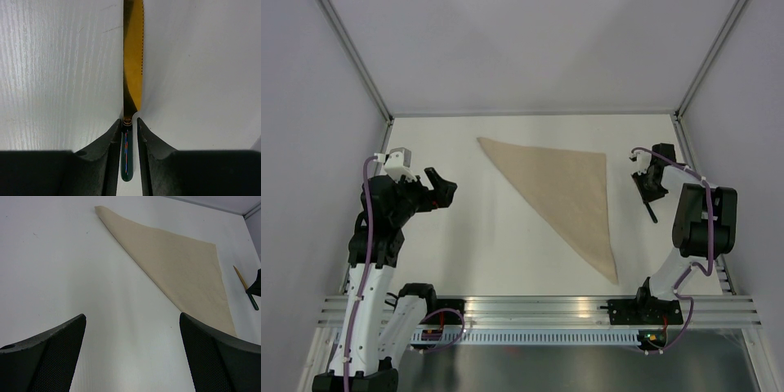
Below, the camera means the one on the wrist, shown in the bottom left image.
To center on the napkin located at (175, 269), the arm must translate right.
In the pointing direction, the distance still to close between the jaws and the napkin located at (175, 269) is 32.1 centimeters.
